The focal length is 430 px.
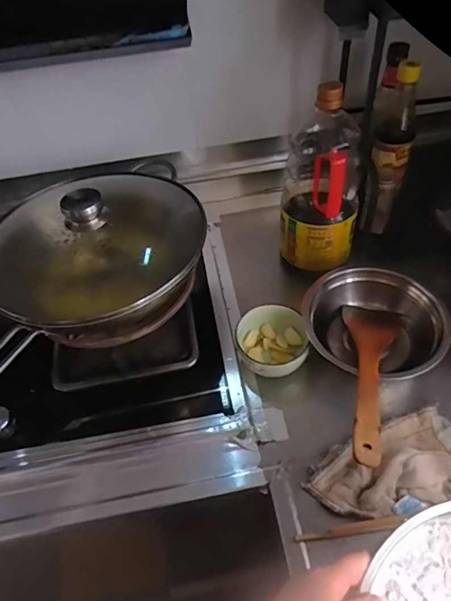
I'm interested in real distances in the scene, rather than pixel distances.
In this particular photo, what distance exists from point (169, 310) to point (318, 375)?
0.242 meters

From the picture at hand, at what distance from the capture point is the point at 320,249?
0.697 meters

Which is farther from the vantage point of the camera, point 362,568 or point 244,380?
point 244,380

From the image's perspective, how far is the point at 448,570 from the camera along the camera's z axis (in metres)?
0.399

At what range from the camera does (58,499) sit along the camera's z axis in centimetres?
53.2

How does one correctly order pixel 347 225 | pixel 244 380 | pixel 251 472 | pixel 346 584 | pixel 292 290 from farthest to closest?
pixel 292 290
pixel 347 225
pixel 244 380
pixel 251 472
pixel 346 584

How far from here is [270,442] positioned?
557 mm

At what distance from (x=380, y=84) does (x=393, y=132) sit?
103 millimetres

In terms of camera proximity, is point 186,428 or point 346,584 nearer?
point 346,584

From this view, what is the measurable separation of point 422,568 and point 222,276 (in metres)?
0.517

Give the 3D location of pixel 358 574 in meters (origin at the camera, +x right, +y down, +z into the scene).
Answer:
(0.105, 0.215, 0.337)

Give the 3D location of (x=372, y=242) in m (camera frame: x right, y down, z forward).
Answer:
(0.263, -0.104, 0.768)

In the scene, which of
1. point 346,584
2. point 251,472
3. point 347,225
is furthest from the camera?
point 347,225

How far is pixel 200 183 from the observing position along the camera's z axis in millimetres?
924

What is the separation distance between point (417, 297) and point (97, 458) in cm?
47.3

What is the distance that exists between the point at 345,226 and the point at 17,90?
65.4 centimetres

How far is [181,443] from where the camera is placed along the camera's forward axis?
56.4cm

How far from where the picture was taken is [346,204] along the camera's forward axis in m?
0.666

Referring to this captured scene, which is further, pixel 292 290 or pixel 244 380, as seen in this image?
pixel 292 290

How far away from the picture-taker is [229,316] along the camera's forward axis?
27.60 inches

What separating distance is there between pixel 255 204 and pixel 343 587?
0.759 m

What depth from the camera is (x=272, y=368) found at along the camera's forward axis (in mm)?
591

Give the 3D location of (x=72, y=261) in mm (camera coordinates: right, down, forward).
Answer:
(-231, -59, 647)
